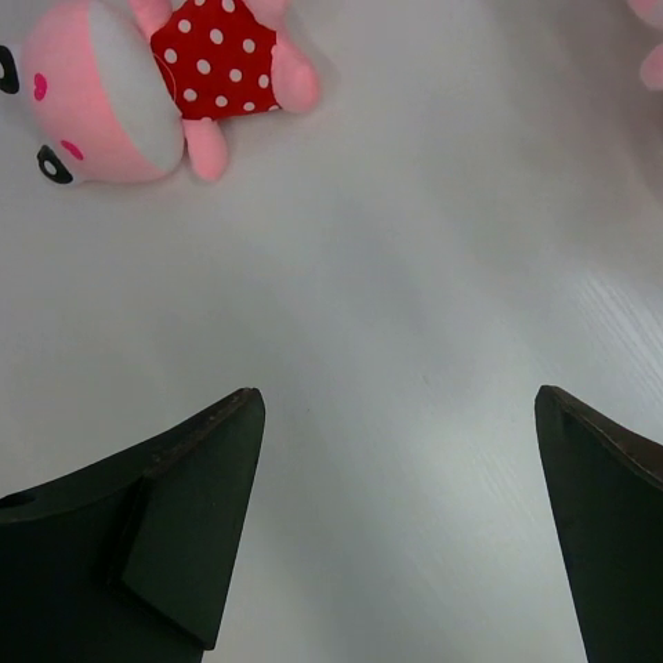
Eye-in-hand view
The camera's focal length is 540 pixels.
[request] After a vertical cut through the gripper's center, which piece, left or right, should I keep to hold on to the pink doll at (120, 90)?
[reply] left
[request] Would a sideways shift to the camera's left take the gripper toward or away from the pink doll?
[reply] toward
